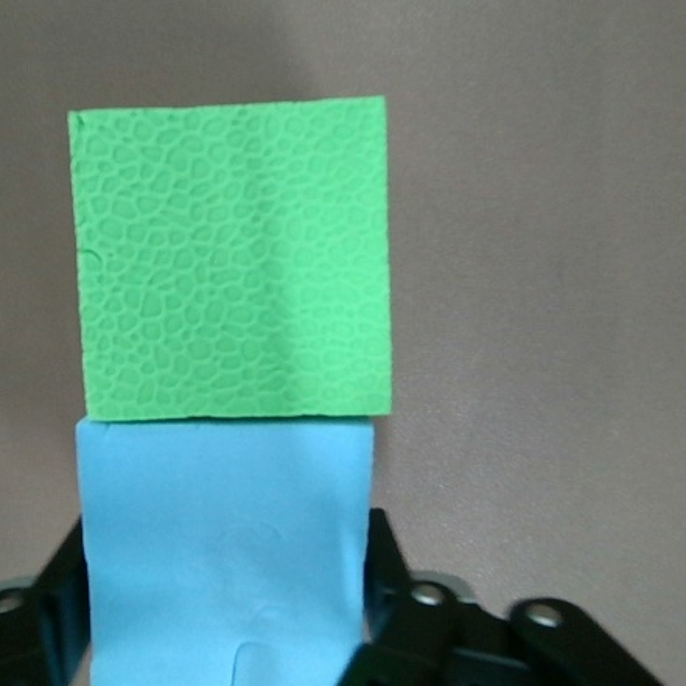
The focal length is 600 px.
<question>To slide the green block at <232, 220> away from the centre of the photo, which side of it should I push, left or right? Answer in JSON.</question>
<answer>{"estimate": "right"}</answer>
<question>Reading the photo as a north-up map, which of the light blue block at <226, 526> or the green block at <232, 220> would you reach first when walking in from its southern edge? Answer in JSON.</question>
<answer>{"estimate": "the light blue block"}</answer>
